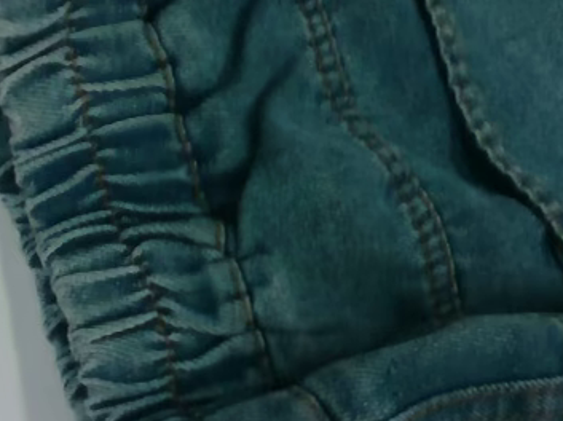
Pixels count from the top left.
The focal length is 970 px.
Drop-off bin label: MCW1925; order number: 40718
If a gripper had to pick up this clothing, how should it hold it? Pinch a thick fold firmly
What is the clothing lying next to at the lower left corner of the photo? A plain pale grey area
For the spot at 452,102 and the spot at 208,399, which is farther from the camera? The spot at 452,102.
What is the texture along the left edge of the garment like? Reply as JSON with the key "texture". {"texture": "gathered and ruffled"}
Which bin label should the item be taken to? MCW1925
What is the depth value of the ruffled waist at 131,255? 21 centimeters.
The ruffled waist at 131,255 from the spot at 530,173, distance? 13 centimeters.
